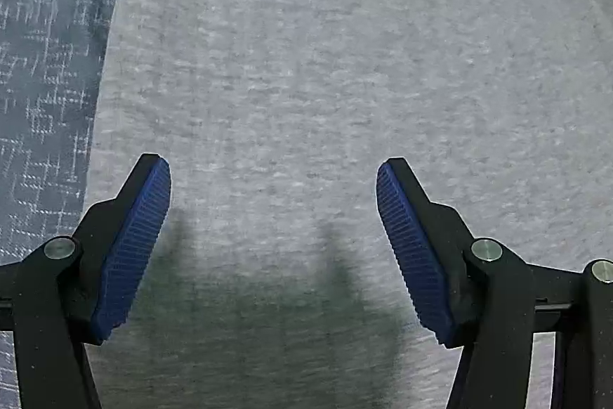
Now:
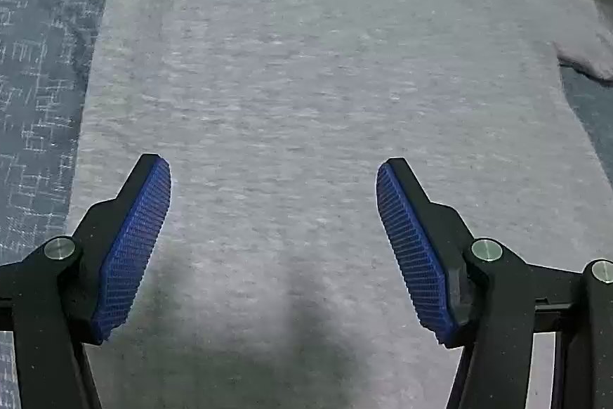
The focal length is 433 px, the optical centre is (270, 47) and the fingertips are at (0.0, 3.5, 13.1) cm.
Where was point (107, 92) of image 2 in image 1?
[130, 57]
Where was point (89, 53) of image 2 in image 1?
[108, 10]
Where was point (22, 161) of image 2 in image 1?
[26, 146]
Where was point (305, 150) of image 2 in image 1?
[372, 124]
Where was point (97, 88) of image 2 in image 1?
[118, 53]
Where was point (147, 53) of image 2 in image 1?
[179, 9]
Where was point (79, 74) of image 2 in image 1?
[96, 37]
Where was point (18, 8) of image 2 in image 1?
out of view
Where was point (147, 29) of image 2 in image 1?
out of view
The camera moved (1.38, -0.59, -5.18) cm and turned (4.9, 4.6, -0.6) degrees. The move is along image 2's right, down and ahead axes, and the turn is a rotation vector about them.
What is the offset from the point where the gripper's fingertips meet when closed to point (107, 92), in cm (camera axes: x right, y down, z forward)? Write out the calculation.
Match in image 1: (130, 57)
Lens distortion: too large to triangulate
Estimated depth ≈ 24.8 cm
Right of the camera ≈ -9.8 cm
Down from the camera ≈ 2.7 cm
From the fingertips = (right, down, depth) - fingertips = (-9.8, 2.7, 24.8) - (0.0, 3.5, 13.1) = (-9.8, -0.8, 11.7) cm
Between the fingers? no
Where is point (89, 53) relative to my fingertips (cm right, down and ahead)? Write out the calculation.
Match in image 1: (108, 10)
Lens distortion: too large to triangulate
Estimated depth ≈ 27.4 cm
Right of the camera ≈ -12.2 cm
Down from the camera ≈ 0.3 cm
From the fingertips = (right, down, depth) - fingertips = (-12.2, 0.3, 27.4) - (0.0, 3.5, 13.1) = (-12.2, -3.2, 14.3) cm
Between the fingers? no
